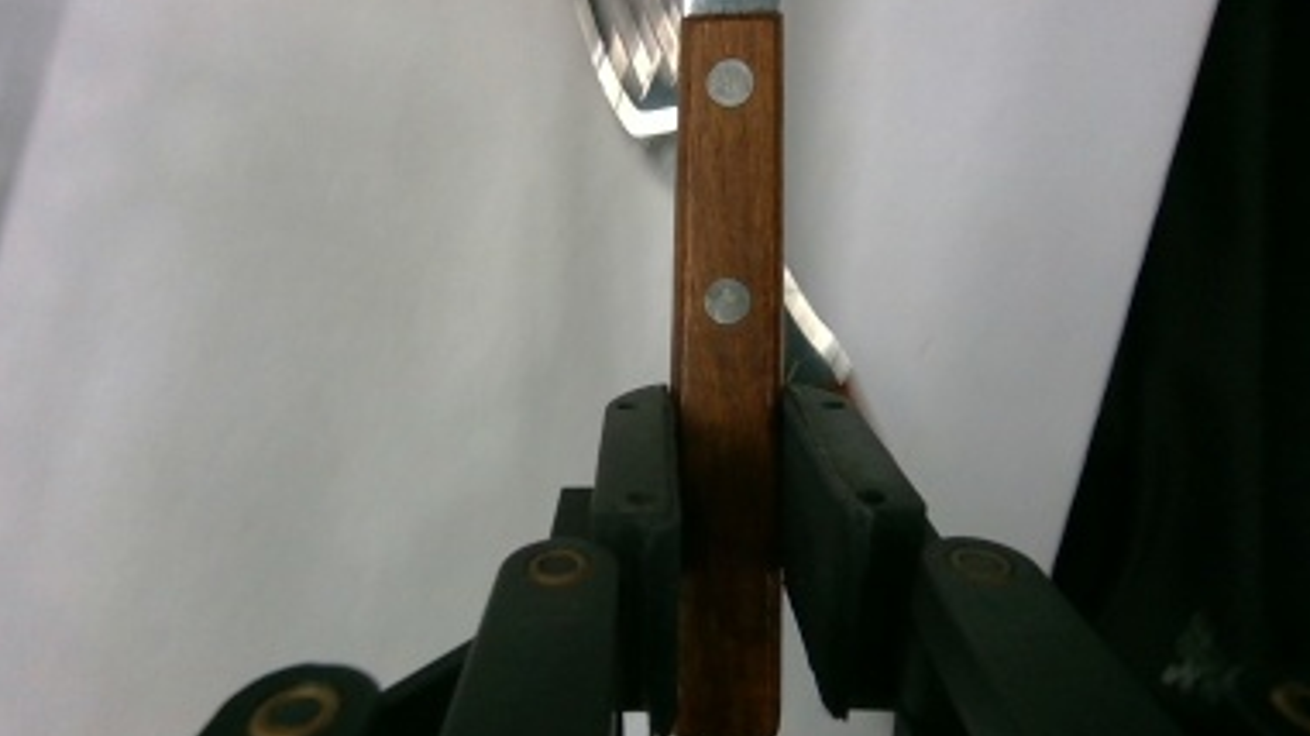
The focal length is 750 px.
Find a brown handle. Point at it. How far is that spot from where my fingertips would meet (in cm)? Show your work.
Where the fingertips would meet: at (726, 446), depth ≈ 11.4 cm
Brown handle: at (727, 208), depth ≈ 8.6 cm
Ahead = object depth − fingertip depth = 8.6 − 11.4 = -2.8 cm
Right of the fingertips ≈ -0.2 cm
Down from the fingertips ≈ -2.9 cm
Total distance = √(ahead² + right² + down²) = √((-2.8)² + (-0.2)² + (-2.9)²) = 4.0 cm
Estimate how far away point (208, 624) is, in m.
0.14
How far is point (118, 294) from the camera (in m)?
0.14
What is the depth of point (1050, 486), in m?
0.14
